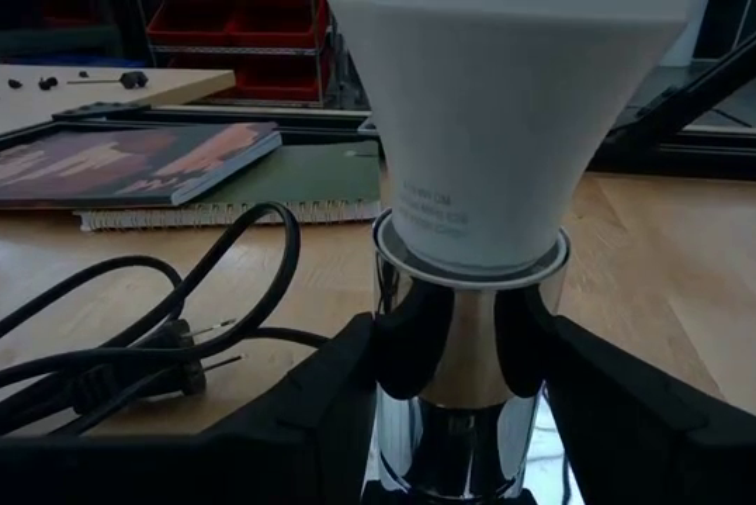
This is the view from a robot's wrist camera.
[INFO] lateral gap to the shiny chrome socket seen at (457,345): 3 millimeters to the left
[INFO] depth reading for the shiny chrome socket seen at (457,345): 85 millimeters
